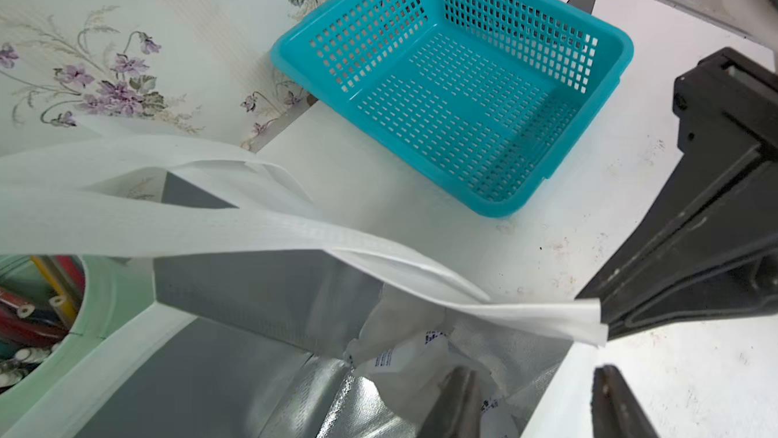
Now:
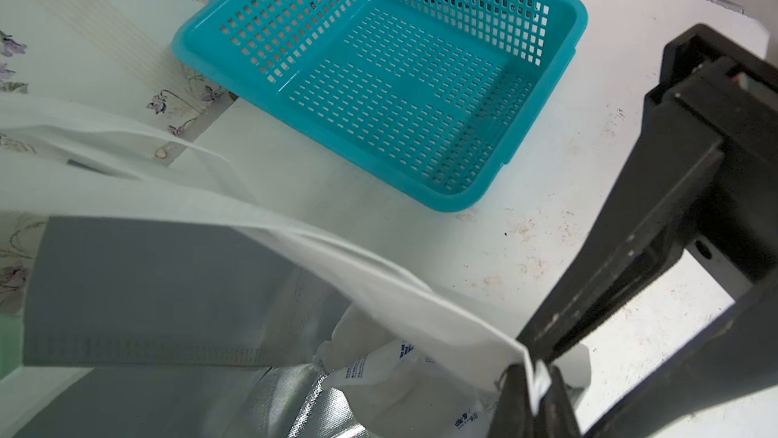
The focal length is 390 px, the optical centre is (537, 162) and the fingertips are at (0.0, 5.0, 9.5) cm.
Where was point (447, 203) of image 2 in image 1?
[491, 208]
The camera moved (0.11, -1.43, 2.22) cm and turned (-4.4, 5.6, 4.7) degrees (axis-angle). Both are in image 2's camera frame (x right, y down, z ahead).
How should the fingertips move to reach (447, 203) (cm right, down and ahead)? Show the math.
Same point in image 1: (491, 208)
Lens distortion: small
With the camera's turn undone = (491, 208) rotated by (4.4, -5.6, -4.7) degrees = (455, 184)
Disparity in y = 184 - 203 = -19 px
Pixels from centre = 184 - 162 = 22 px
Depth = (focal length * move down - pixels from centre * move ahead) / disparity = (390 * (-1.43) - 22 * 2.22) / (-19) = (-557.7 - 48.84) / (-19) = -606.54 / (-19) = 31.9 cm
Right of the camera ≈ -7.4 cm
Down from the camera ≈ 3.1 cm
From the fingertips = (right, down, depth) - fingertips = (-7.4, 3.1, 31.9) - (0.0, 5.0, 9.5) = (-7.4, -1.9, 22.4) cm
Between the fingers? no
